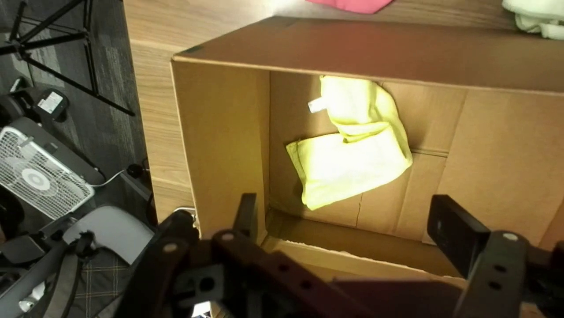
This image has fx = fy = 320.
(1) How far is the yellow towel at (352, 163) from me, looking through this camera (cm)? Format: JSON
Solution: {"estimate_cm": 52.4}
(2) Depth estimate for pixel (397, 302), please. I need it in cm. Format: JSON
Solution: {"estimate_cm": 8.7}
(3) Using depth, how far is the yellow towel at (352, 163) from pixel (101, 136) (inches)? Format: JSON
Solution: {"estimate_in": 62.3}
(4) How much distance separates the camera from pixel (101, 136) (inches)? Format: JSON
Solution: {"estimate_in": 66.6}
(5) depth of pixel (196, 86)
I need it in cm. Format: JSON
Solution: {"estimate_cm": 29.5}
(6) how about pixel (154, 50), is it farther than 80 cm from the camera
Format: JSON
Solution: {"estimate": false}
